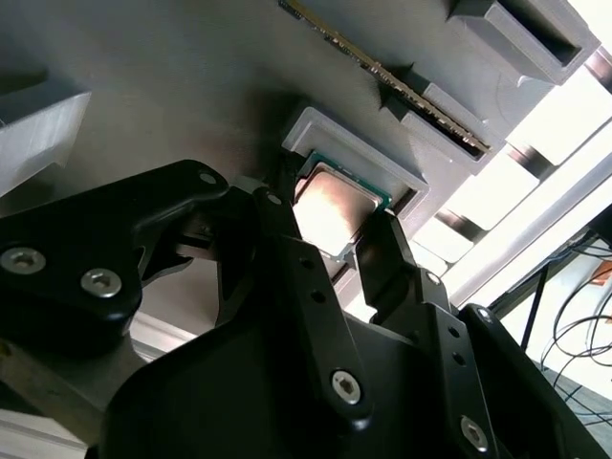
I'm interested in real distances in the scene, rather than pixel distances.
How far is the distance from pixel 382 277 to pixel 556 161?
9.6 centimetres

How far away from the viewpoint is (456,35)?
5.09 inches

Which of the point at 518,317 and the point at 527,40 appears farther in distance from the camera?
the point at 518,317

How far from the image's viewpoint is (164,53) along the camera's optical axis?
5.13 inches

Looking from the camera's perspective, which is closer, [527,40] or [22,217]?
[22,217]

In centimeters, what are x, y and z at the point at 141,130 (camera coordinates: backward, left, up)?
(-14.4, 6.3, 3.7)

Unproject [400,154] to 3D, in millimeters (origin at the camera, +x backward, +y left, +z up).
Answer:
(-151, -38, 29)

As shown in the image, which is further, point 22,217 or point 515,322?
point 515,322

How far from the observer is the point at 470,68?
5.31 inches

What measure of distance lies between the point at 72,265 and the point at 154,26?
0.094 m

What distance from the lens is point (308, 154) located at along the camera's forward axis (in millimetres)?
140

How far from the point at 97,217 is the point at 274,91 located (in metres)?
0.081

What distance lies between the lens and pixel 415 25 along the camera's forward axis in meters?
0.127

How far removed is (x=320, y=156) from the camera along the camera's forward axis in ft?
0.458

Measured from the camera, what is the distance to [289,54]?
5.17 inches

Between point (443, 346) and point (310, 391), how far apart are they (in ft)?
0.131

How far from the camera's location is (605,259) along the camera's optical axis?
3.528 feet

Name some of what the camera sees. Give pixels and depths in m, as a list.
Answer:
- pale grey plastic nest (320, 127): 0.134 m
- small square silvery-grey cpu (334, 196): 0.147 m
